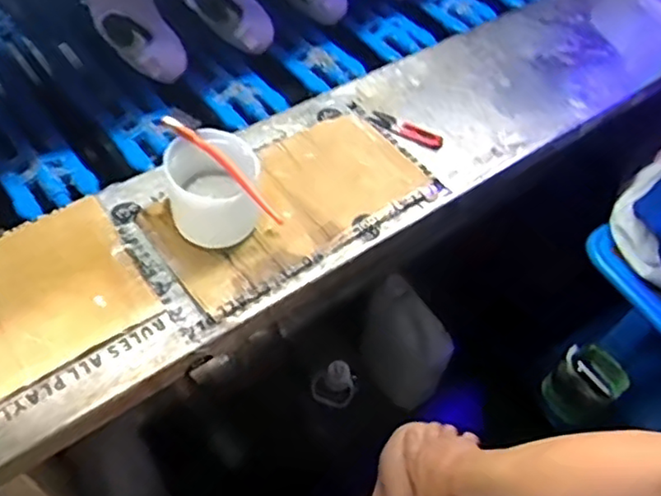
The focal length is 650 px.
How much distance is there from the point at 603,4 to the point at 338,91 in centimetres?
55.2

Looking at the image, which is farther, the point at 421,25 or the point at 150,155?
the point at 421,25

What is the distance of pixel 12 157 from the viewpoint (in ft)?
2.62

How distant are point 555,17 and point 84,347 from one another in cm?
85.2

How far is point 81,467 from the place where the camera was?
3.252ft

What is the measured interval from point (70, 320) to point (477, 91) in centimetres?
60.0

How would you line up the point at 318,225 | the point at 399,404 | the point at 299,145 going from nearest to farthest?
the point at 318,225 < the point at 299,145 < the point at 399,404

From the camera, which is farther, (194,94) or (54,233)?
(194,94)

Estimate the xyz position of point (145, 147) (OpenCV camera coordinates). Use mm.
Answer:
(-236, -129, 826)

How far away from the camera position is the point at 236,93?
883 mm

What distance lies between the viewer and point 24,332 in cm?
62.1

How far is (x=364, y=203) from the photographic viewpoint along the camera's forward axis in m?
0.76

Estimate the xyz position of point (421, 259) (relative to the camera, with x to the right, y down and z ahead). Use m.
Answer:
(0.189, 0.023, 1.340)

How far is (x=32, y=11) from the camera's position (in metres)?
0.97

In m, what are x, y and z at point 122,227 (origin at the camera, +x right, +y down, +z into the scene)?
(-0.226, -0.022, 0.704)

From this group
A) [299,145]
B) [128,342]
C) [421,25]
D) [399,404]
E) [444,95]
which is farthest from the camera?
[399,404]

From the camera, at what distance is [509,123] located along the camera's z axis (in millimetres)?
868

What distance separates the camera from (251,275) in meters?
0.68

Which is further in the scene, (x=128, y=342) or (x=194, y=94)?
(x=194, y=94)

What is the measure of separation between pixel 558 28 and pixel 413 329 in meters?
0.57

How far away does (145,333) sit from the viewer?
2.084 ft

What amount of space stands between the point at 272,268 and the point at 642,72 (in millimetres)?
794

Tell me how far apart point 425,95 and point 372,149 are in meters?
0.14
